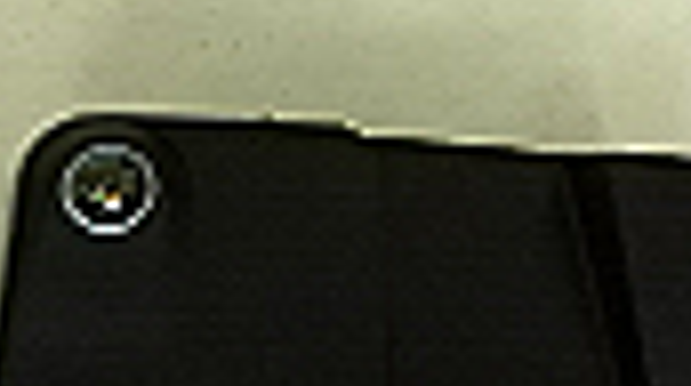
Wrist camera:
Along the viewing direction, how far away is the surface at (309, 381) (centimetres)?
It's 45 cm away.
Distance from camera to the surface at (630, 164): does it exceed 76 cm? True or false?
False.
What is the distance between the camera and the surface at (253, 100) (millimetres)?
Looks like 787 mm.
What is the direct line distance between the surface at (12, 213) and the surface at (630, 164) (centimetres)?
Estimated: 44 cm.
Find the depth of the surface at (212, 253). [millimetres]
The depth is 456 mm.
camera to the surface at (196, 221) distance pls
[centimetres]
The surface at (196, 221) sits about 46 cm away.
